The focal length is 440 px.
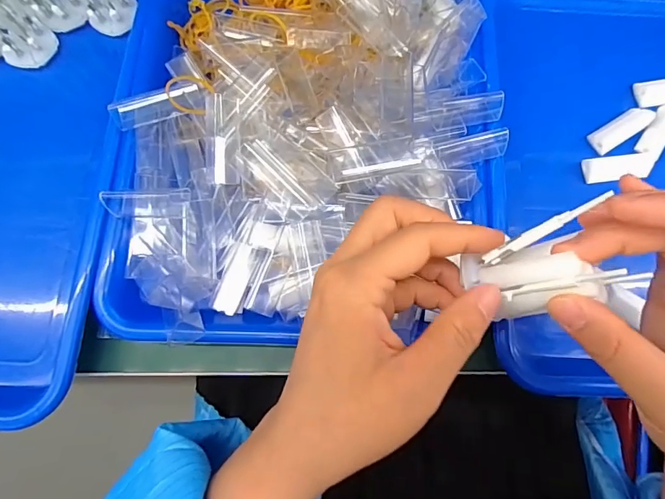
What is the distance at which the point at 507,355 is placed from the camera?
271 millimetres

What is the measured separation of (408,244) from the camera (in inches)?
7.10

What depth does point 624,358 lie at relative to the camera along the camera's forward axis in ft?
0.552

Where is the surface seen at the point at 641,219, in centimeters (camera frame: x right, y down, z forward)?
(11.5, -1.2, 15.5)

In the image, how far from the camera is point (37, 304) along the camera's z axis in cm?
31.1

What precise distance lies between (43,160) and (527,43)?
15.28 inches

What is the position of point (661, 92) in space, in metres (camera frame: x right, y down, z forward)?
(0.252, -0.121, 0.308)

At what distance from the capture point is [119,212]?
29.0cm

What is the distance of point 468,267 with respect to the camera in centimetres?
20.8

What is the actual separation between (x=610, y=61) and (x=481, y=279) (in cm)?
27.0

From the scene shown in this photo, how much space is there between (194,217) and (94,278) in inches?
2.79

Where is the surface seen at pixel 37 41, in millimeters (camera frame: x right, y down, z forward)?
(-221, -158, 328)

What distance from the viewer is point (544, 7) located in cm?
34.3

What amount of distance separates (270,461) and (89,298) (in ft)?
0.535

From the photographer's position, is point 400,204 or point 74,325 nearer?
point 400,204

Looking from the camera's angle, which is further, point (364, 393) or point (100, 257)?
point (100, 257)

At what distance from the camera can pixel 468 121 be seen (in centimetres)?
29.6

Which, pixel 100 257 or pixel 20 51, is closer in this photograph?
pixel 100 257

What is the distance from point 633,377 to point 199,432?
0.217m

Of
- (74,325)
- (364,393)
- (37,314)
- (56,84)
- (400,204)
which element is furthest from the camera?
(56,84)

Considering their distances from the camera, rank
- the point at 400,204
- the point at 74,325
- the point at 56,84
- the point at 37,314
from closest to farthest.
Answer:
1. the point at 400,204
2. the point at 74,325
3. the point at 37,314
4. the point at 56,84

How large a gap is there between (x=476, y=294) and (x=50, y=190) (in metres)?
0.299

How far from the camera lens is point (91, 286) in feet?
0.923
